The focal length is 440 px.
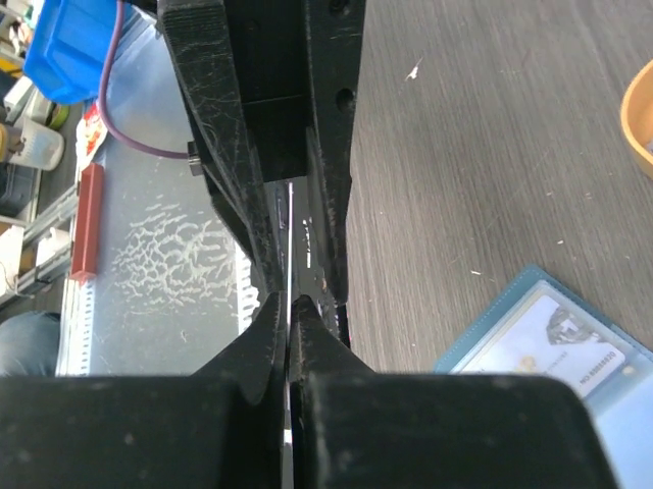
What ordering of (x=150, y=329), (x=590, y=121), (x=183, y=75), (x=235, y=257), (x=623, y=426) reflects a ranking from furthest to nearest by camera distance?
(x=150, y=329), (x=235, y=257), (x=590, y=121), (x=623, y=426), (x=183, y=75)

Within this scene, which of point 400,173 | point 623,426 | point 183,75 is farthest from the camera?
point 400,173

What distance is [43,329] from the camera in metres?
0.754

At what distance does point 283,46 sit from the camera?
172 mm

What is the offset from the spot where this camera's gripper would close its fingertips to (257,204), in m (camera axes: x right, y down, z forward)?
(-0.013, -0.035, 0.020)

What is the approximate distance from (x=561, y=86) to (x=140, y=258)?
0.539 m

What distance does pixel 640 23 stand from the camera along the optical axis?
298 mm

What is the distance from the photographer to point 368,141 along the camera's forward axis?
16.31 inches

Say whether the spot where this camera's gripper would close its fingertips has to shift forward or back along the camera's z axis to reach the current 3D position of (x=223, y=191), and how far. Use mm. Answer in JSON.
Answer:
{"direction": "forward", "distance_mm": 41}

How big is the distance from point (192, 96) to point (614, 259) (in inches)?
10.25

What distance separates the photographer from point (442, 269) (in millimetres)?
342

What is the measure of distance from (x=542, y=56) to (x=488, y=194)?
0.351 ft

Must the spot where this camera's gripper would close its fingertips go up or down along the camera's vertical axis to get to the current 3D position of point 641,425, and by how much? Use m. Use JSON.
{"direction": "down", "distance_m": 0.076}

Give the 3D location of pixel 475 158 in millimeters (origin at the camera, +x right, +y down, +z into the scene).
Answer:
(114, -66, 346)

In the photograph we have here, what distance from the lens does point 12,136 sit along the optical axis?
309.0 centimetres

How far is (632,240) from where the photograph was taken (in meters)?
0.274

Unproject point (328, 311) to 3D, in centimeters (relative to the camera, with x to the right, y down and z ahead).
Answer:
(0.1, 6.0, 39.8)

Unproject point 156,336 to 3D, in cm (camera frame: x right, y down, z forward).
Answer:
(-21.7, 11.8, 54.7)

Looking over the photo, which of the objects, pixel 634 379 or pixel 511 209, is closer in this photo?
pixel 634 379

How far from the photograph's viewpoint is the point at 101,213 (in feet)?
2.385

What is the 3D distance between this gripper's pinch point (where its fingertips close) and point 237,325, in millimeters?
329

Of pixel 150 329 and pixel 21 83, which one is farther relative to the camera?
pixel 21 83

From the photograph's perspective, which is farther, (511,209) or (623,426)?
(511,209)

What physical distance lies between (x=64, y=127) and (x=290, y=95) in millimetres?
3903

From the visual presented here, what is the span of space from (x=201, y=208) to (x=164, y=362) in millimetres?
195

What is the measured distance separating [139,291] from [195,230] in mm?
137

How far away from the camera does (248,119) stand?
193mm
